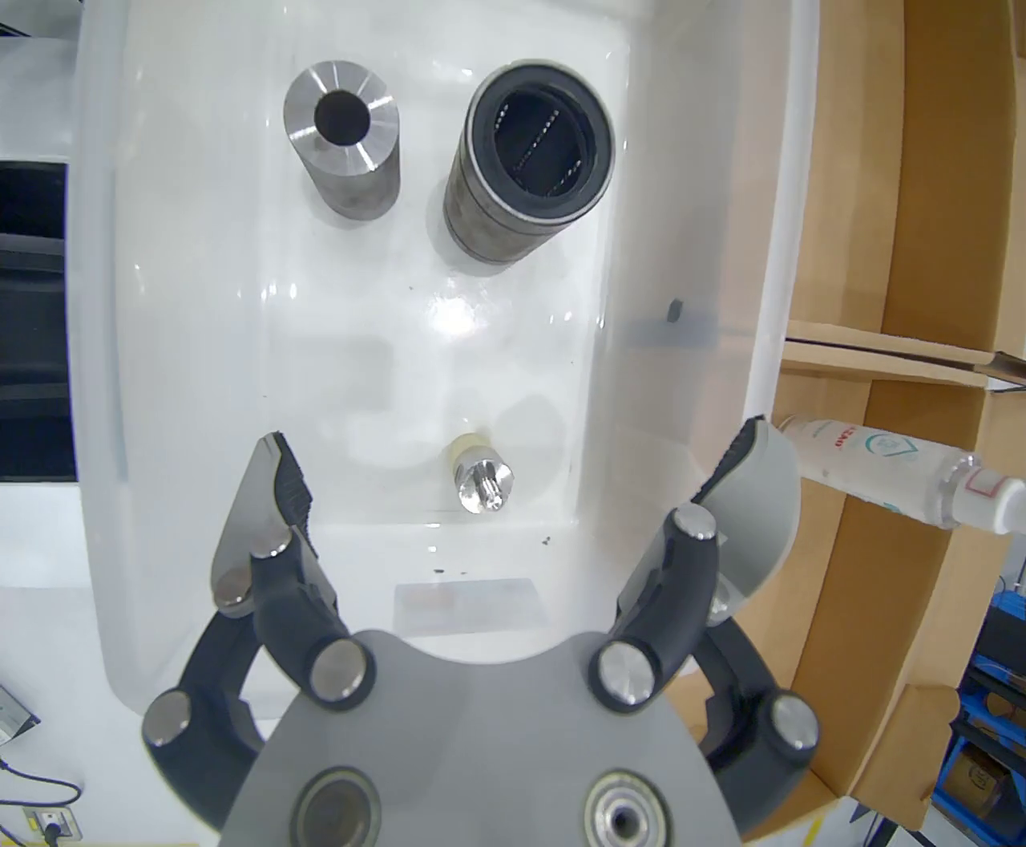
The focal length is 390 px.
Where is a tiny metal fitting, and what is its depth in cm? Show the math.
Location: (481, 480)
Edges: (453, 482), (505, 464)
Size in the image = √((505 − 453)² + (482 − 464)²) = 55 px
Real size ≈ 2.5 cm
Depth = focal length × real size ÷ size in the image = 390 × 2.5 ÷ 55 = 17.7 cm
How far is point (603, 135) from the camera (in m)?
0.125
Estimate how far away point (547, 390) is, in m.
0.212
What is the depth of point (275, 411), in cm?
18.6
